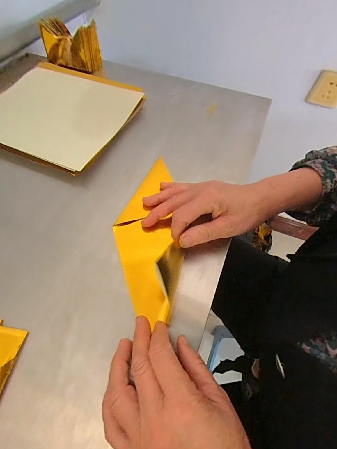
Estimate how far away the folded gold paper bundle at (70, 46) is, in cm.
48.6
